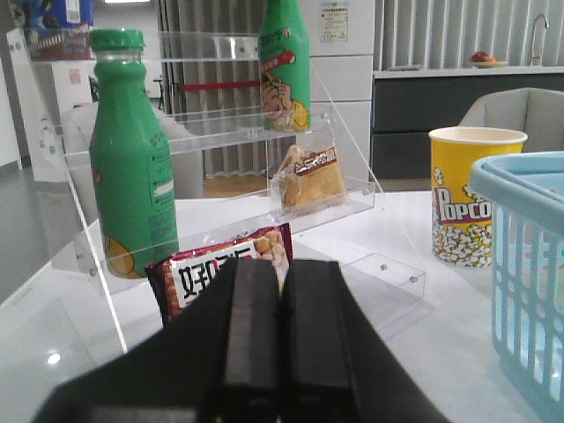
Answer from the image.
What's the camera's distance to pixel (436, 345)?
around 441 mm
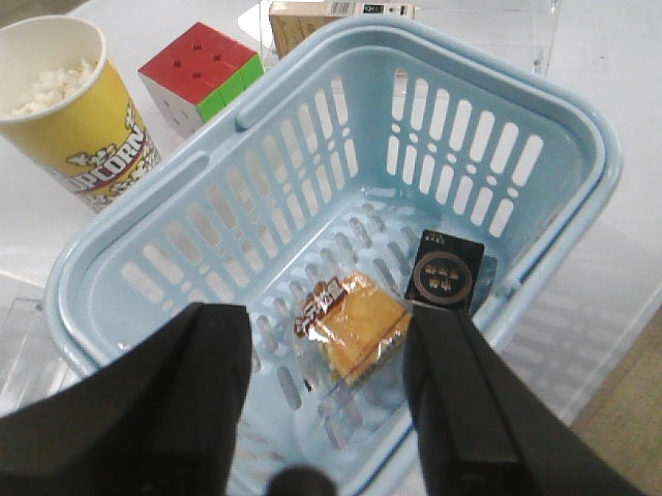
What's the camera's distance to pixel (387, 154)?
around 474 mm
